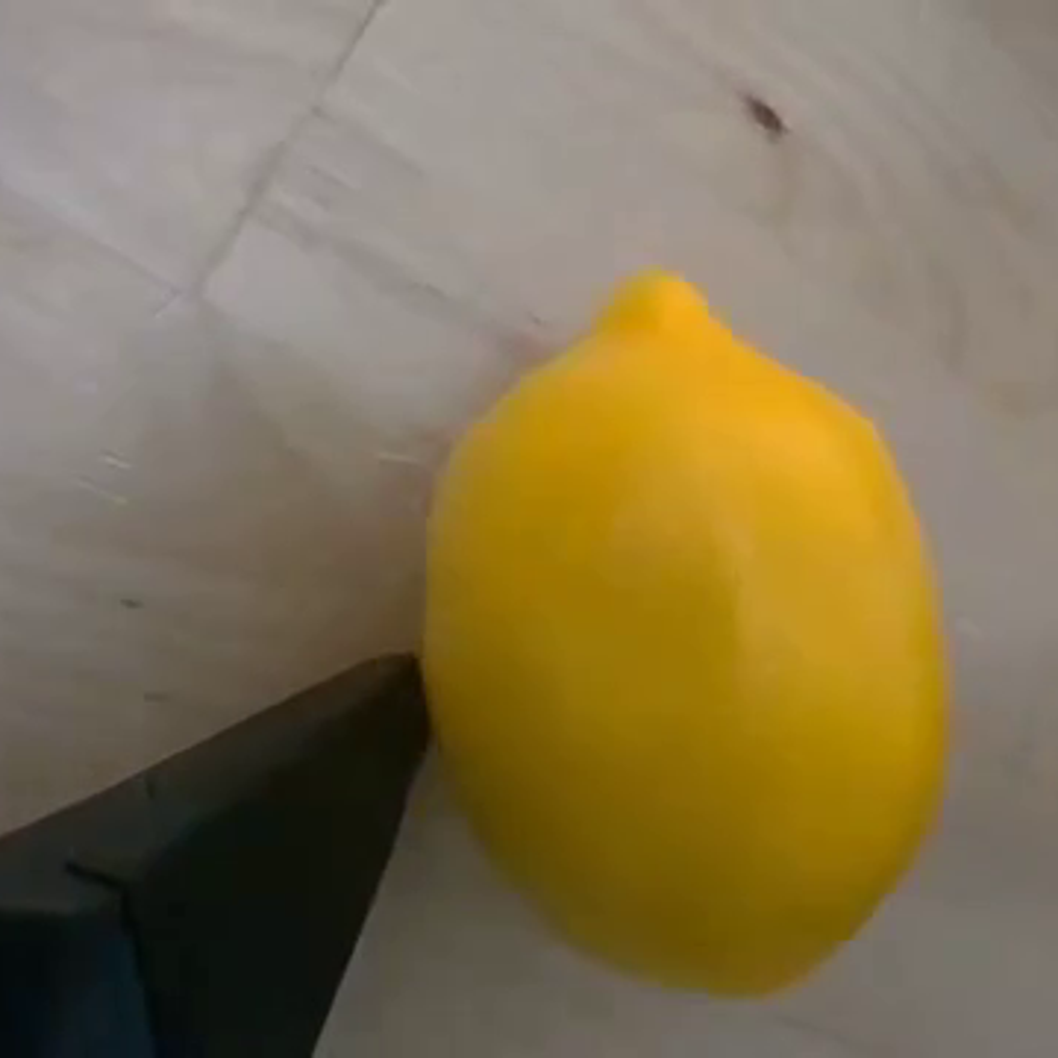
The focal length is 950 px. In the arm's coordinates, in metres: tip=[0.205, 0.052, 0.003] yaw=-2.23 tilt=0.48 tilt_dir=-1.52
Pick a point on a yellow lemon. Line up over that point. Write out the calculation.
Yellow lemon: at (692, 636)
Going straight down, the gripper lands at: (758, 694)
Offset right in the picture ≈ -0.016 m
Offset up in the picture ≈ 0.011 m
Picture right, in the arm's axes = (cos(yaw), sin(yaw)) = (cos(-2.23), sin(-2.23)) = (-0.612, -0.790)
Picture up, in the arm's axes = (-sin(yaw), cos(yaw)) = (0.790, -0.612)
Move = offset right * picture right + offset up * picture up = -0.016 * (-0.612, -0.790) + 0.011 * (0.790, -0.612) = (0.018, 0.006) m
Target = tip + move = (0.205, 0.052) + (0.018, 0.006) = (0.223, 0.058) m
Length of the move = sqrt(0.018^2 + 0.006^2) = 0.019 m
Lined up already (within 0.02 m)? 0.019 < 0.02, so yes
